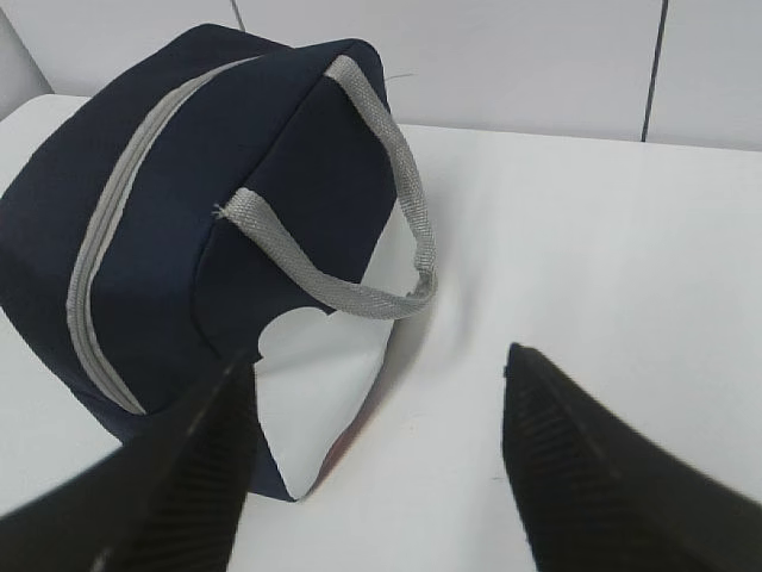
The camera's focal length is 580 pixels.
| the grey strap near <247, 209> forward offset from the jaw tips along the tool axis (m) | 0.126 |
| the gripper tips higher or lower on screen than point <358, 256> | lower |
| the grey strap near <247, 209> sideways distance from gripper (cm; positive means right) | -5.1 |
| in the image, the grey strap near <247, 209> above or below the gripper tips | above |
